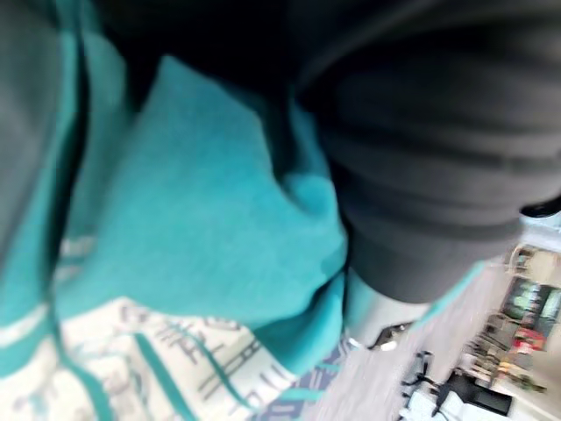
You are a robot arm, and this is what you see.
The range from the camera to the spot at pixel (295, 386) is 12.7 cm.
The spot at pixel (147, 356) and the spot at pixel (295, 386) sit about 7.1 cm from each other.
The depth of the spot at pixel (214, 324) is 10.1 cm.
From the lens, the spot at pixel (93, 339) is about 8.5 cm away.
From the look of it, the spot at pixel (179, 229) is 8.1 cm from the camera.
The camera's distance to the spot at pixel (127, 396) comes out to 9.1 cm.
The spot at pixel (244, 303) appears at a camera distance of 9.7 cm.
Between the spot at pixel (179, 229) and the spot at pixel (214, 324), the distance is 4.3 cm.
